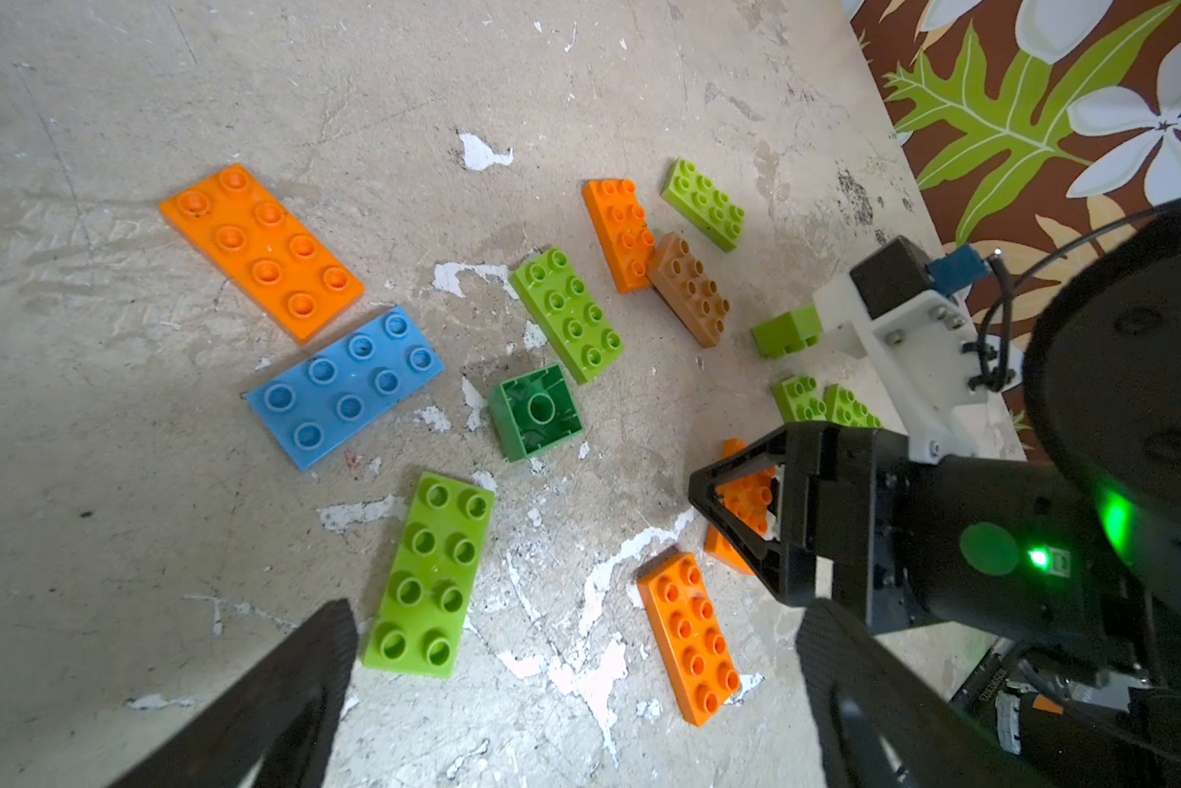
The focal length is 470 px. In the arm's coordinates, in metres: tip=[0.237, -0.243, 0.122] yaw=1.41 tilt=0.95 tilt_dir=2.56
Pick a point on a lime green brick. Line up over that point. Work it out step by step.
Lime green brick: at (419, 620)
Going straight down, the gripper lands at: (453, 596)
Offset right in the image ≈ -0.011 m
Offset up in the image ≈ -0.007 m
Image right, in the arm's axes = (cos(yaw), sin(yaw)) = (cos(1.41), sin(1.41)) = (0.160, 0.987)
Image up, in the arm's axes = (-sin(yaw), cos(yaw)) = (-0.987, 0.160)
Move = offset right × image right + offset up × image up = -0.011 × (0.160, 0.987) + (-0.007) × (-0.987, 0.160) = (0.005, -0.012) m
Target = tip + move = (0.237, -0.243) + (0.005, -0.012) = (0.242, -0.255) m
Distance to move = √(0.005² + (-0.012)²) = 0.013 m
Already lined up (within 0.02 m)? 0.013 < 0.02, so yes
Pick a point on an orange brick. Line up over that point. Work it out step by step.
Orange brick: at (694, 646)
Going straight down, the gripper lands at: (453, 596)
Offset right in the image ≈ 0.120 m
Offset up in the image ≈ -0.025 m
Image right, in the arm's axes = (cos(yaw), sin(yaw)) = (cos(1.41), sin(1.41)) = (0.160, 0.987)
Image up, in the arm's axes = (-sin(yaw), cos(yaw)) = (-0.987, 0.160)
Move = offset right × image right + offset up × image up = 0.120 × (0.160, 0.987) + (-0.025) × (-0.987, 0.160) = (0.044, 0.114) m
Target = tip + move = (0.237, -0.243) + (0.044, 0.114) = (0.281, -0.129) m
Distance to move = √(0.044² + 0.114²) = 0.122 m
Already lined up (within 0.02 m)? 0.122 ≥ 0.02, so no
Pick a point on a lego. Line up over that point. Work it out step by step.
Lego: at (228, 216)
Going straight down, the gripper lands at: (453, 596)
Offset right in the image ≈ -0.095 m
Offset up in the image ≈ 0.122 m
Image right, in the arm's axes = (cos(yaw), sin(yaw)) = (cos(1.41), sin(1.41)) = (0.160, 0.987)
Image up, in the arm's axes = (-sin(yaw), cos(yaw)) = (-0.987, 0.160)
Move = offset right × image right + offset up × image up = -0.095 × (0.160, 0.987) + 0.122 × (-0.987, 0.160) = (-0.136, -0.074) m
Target = tip + move = (0.237, -0.243) + (-0.136, -0.074) = (0.101, -0.317) m
Distance to move = √((-0.136)² + (-0.074)²) = 0.155 m
Already lined up (within 0.02 m)? 0.155 ≥ 0.02, so no
